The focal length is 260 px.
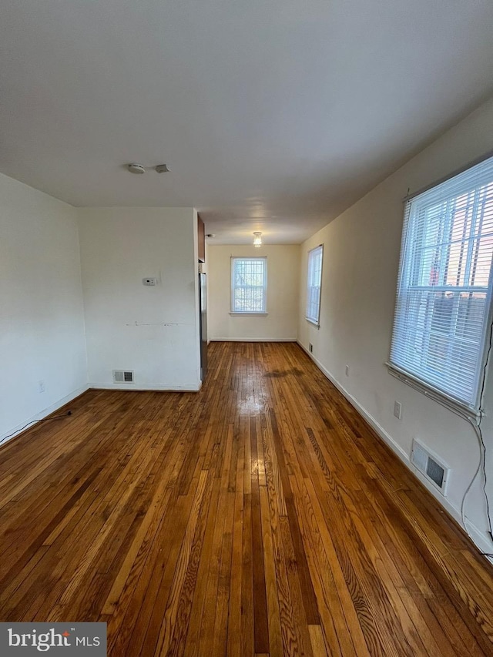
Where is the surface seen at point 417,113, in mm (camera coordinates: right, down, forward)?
(1017, -1275, 1534)

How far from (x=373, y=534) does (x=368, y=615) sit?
1.49 ft

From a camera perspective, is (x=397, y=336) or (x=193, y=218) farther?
(x=193, y=218)

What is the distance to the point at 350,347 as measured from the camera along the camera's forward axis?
11.1ft

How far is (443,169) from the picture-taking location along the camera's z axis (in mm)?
1786

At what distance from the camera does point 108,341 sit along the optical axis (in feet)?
12.0

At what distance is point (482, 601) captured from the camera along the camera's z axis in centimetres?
123

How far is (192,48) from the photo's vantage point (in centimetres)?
112

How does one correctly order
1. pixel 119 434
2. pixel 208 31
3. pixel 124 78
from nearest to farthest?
pixel 208 31 → pixel 124 78 → pixel 119 434

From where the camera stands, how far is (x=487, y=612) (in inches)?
46.6

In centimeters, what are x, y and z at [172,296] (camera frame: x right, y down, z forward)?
(-101, -43, 355)

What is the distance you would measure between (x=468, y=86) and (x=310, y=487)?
2.59 meters

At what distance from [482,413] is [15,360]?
12.4ft

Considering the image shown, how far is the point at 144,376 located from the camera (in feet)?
12.2

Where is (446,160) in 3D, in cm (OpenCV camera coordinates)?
(136, -114, 176)

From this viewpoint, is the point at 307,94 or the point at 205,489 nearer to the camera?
the point at 307,94

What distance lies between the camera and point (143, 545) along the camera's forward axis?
147 centimetres

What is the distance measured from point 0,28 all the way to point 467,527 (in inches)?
132

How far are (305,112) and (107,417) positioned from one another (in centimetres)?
334

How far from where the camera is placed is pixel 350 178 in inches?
97.0

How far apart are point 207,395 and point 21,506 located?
2143mm

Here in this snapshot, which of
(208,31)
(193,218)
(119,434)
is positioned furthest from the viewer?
(193,218)
